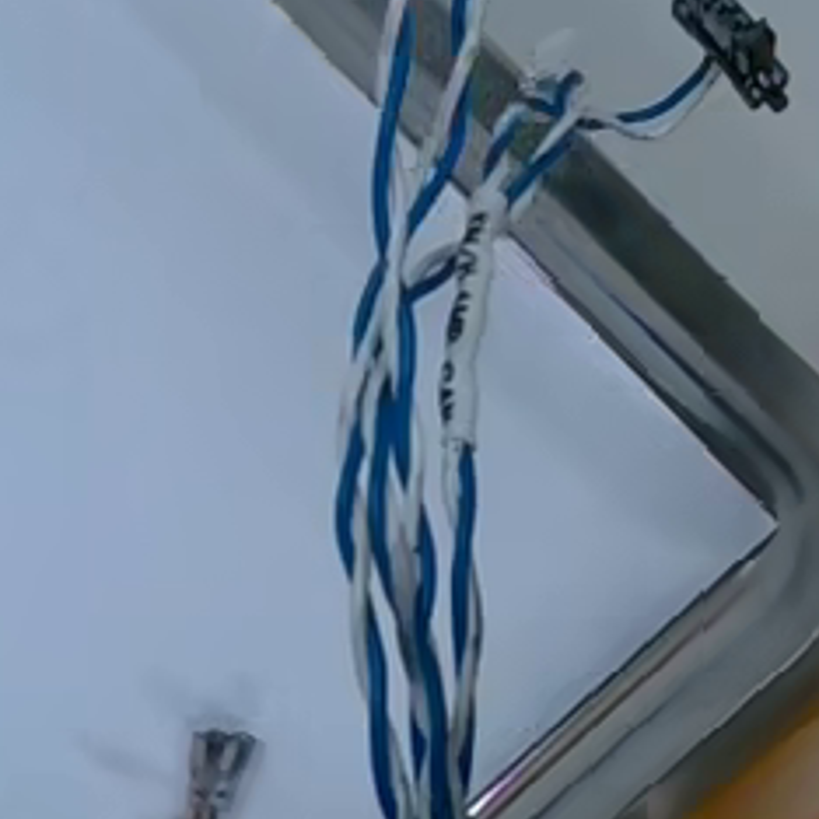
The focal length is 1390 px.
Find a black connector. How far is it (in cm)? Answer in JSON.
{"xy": [740, 47], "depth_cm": 28.0}
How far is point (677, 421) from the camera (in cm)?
28.9
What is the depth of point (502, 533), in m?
0.29
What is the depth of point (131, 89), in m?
0.29
